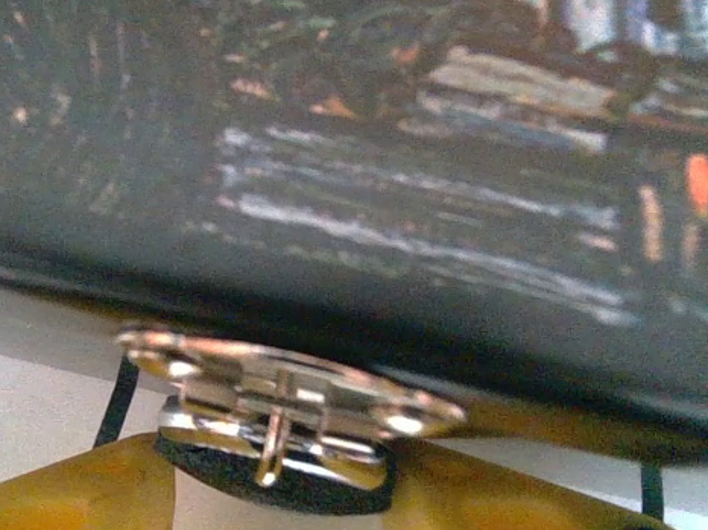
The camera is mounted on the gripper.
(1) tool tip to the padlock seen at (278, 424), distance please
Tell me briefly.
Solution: The distance separating the padlock seen at (278, 424) from the fingertips is 1.1 inches.
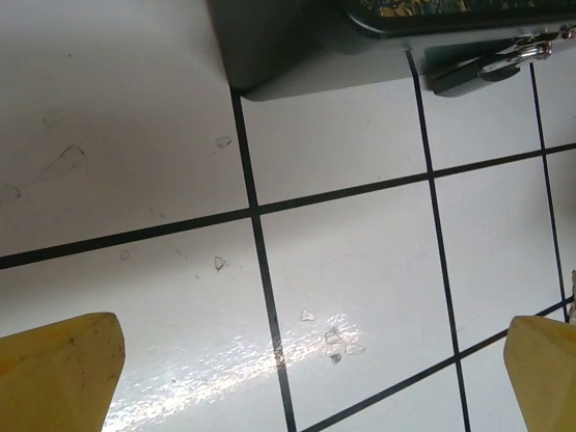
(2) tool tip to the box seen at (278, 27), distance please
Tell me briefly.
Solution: The distance separating the box seen at (278, 27) from the fingertips is 3.3 inches.
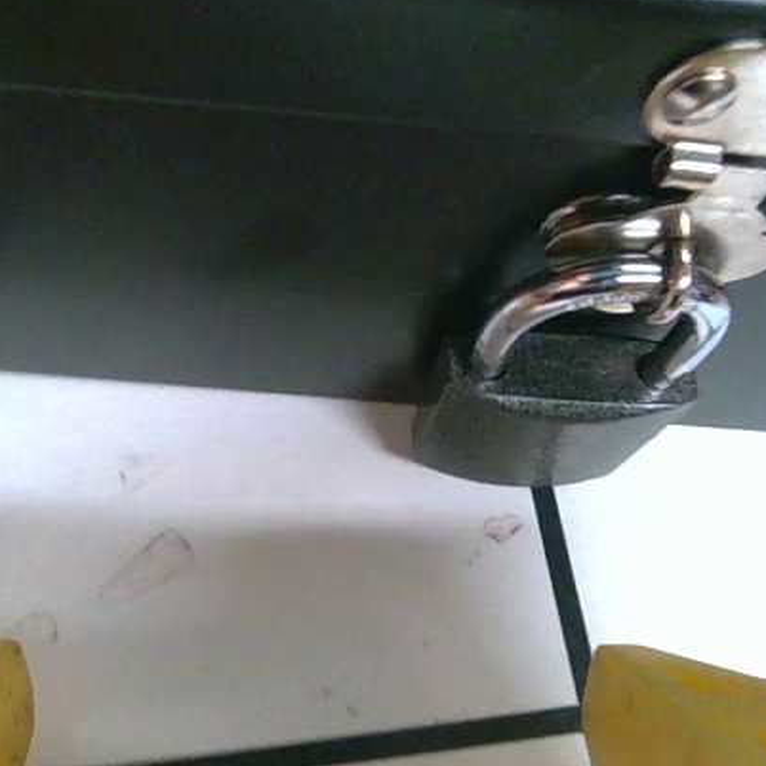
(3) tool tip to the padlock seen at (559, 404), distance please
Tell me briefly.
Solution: The distance separating the padlock seen at (559, 404) from the fingertips is 1.8 inches.
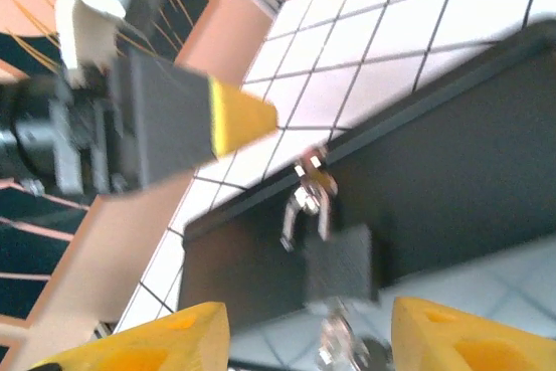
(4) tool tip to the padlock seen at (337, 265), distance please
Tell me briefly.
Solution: The distance separating the padlock seen at (337, 265) from the fingertips is 2.4 inches.
